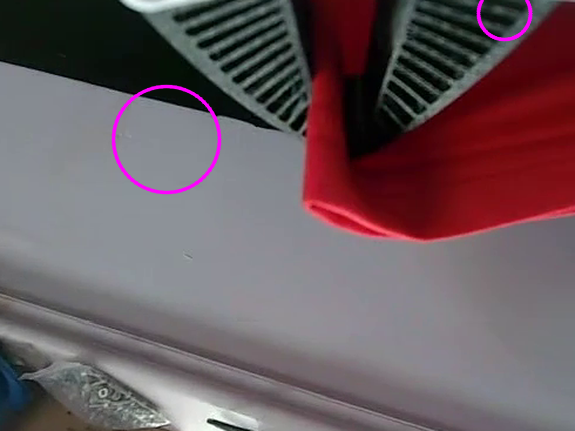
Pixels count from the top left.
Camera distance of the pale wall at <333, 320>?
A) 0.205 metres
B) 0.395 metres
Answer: B
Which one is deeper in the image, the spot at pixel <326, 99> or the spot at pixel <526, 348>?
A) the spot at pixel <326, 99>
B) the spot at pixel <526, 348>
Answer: B
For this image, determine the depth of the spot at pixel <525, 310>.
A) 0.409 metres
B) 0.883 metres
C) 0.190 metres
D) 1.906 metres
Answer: A
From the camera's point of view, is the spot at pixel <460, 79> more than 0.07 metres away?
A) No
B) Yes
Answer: B
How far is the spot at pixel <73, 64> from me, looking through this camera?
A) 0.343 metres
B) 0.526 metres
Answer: B
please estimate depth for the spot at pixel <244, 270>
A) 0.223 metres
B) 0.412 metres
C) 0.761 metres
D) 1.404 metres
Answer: B
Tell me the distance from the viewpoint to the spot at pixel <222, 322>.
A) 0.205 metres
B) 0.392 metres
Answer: B
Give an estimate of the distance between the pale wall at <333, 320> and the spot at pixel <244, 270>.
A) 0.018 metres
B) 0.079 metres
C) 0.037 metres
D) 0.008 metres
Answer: B
